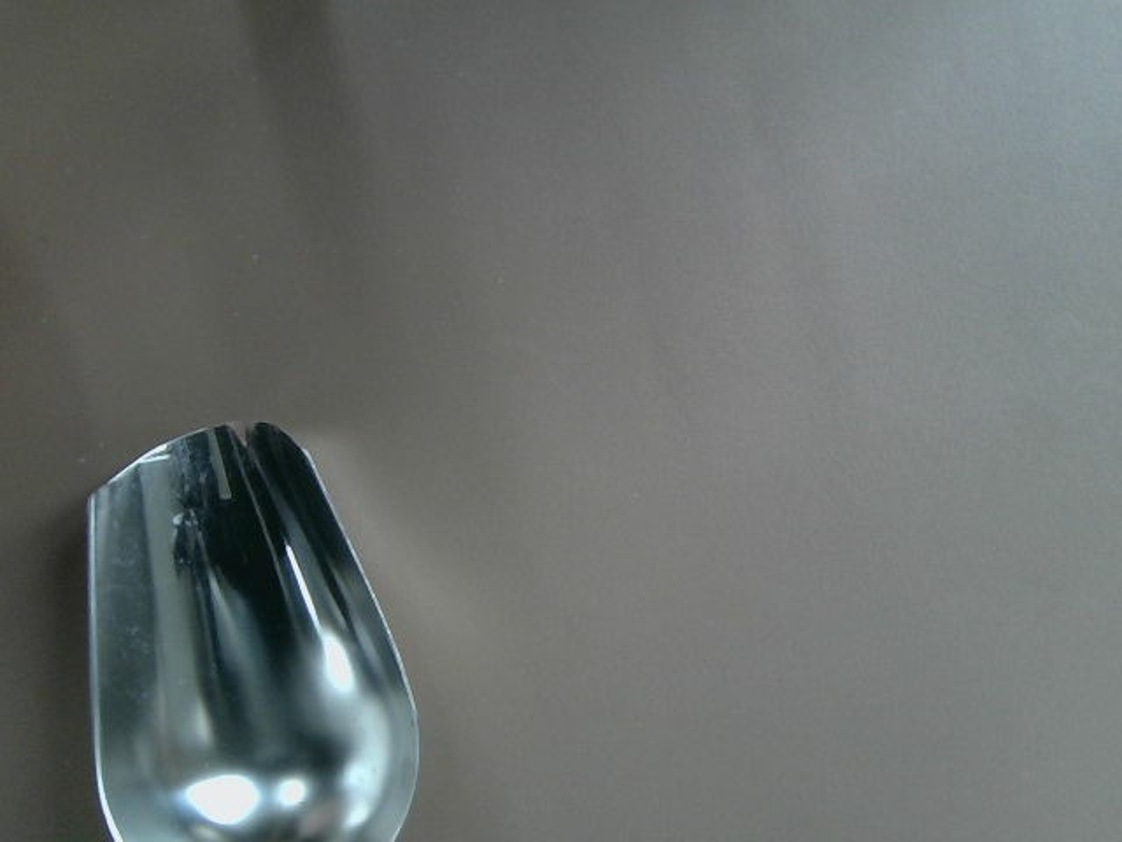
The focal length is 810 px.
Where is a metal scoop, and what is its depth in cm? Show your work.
Pixel: (255, 714)
Edge pixels: (92, 637), (389, 631)
Apparent size = √((389 - 92)² + (637 - 631)²) = 297 px
True size ≈ 9.0 cm
Distance = focal length · true size / apparent size = 810 · 9.0 / 297 = 24.5 cm
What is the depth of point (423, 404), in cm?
27.3
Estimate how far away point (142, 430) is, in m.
0.269
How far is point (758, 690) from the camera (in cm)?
28.8
